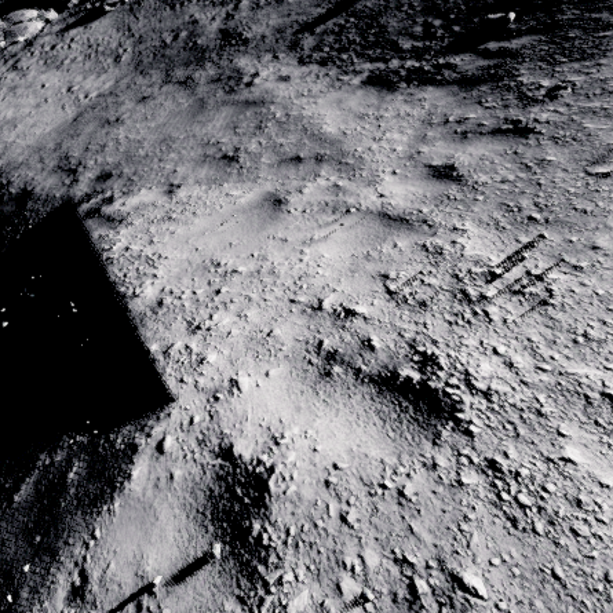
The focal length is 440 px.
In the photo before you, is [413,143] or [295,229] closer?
[295,229]

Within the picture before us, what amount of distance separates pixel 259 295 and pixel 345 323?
81 centimetres

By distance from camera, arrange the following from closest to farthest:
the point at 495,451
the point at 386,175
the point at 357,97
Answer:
1. the point at 495,451
2. the point at 386,175
3. the point at 357,97

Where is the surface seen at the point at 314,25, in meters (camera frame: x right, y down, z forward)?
(0.21, -7.44, 11.80)

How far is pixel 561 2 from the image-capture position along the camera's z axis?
8412 millimetres

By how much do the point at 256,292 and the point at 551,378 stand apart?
209 centimetres

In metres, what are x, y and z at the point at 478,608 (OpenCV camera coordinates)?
(0.61, 1.07, 1.56)

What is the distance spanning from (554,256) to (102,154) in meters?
8.97

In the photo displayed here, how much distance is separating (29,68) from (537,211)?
59.1ft

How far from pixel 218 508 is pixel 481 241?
9.24 feet

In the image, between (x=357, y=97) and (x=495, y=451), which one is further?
(x=357, y=97)

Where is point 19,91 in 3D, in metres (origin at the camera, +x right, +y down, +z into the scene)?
(-9.09, -6.80, 13.88)

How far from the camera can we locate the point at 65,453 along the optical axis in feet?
9.00

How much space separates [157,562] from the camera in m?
1.89

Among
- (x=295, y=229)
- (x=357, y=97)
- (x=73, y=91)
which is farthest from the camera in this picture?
(x=73, y=91)

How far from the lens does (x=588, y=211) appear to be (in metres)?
3.56

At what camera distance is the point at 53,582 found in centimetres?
197

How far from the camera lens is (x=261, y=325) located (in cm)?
308

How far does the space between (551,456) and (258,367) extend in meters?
1.60

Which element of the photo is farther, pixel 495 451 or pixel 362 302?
pixel 362 302

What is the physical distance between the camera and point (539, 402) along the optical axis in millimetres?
2190

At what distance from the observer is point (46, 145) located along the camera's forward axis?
10.7 metres

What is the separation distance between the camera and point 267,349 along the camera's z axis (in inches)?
112
